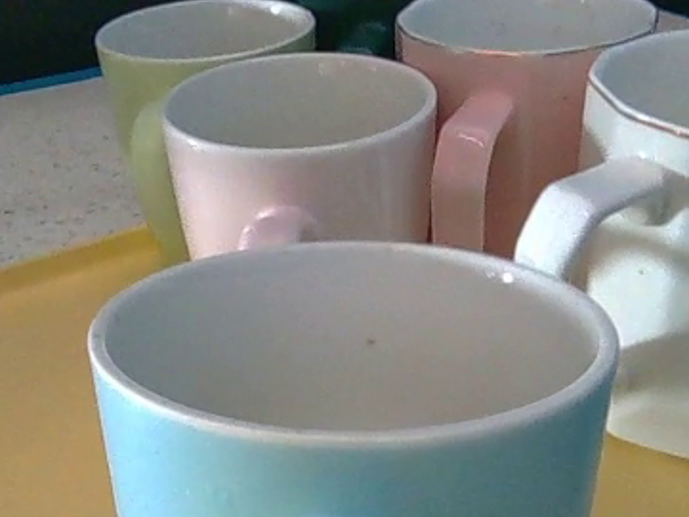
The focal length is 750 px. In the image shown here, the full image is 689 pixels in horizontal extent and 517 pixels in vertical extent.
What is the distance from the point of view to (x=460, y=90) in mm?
229

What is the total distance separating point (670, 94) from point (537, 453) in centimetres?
16.8

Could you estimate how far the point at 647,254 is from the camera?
0.187m

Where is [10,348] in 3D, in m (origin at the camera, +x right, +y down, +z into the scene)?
(-0.131, 0.035, 0.289)

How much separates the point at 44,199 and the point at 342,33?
208mm

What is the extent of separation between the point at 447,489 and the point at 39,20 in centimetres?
62.8

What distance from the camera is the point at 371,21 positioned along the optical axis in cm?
28.8

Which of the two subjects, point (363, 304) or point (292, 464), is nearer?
point (292, 464)

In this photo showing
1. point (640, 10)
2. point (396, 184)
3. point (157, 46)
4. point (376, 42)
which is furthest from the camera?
point (157, 46)

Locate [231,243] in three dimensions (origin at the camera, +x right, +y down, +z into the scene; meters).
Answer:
(-0.031, -0.004, 0.206)

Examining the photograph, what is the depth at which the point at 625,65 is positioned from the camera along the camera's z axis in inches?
8.52

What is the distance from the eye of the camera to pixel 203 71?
0.246 metres

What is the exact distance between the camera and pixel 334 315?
6.12 inches

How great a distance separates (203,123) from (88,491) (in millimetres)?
120

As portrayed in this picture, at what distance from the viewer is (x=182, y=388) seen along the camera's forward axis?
137 mm

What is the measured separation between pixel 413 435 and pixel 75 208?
1.163 ft

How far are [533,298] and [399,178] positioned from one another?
7.6 cm

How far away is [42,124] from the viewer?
509mm

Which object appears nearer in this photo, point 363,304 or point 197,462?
point 197,462

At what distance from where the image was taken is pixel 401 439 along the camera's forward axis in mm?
84

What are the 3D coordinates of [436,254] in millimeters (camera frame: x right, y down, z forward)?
(18, -1, 149)

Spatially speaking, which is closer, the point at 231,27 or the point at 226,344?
the point at 226,344

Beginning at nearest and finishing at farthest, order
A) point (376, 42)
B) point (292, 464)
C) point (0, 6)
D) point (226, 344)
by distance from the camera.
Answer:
point (292, 464)
point (226, 344)
point (376, 42)
point (0, 6)
